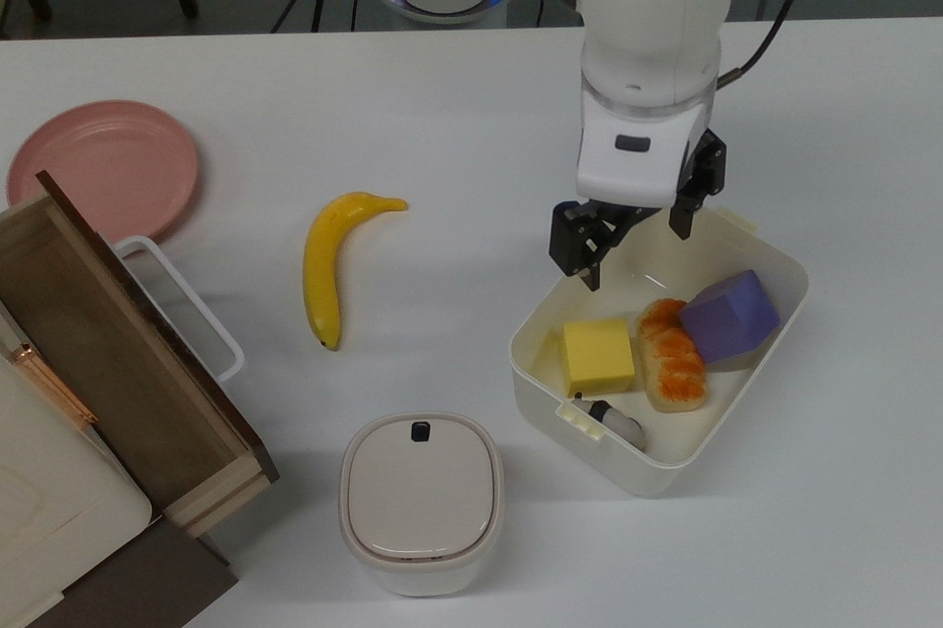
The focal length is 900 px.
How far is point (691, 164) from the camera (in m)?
0.633
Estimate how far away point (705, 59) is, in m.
0.537
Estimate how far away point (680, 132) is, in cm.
55.4
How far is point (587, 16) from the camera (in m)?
0.521
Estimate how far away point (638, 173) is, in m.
0.551
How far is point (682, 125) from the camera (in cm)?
55.4
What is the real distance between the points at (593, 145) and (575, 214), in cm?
10.1
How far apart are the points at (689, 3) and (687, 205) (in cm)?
23.7
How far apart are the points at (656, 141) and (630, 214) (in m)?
0.119
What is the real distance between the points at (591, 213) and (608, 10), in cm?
18.7
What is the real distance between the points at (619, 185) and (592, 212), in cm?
11.1
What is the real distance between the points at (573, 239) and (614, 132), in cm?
11.7
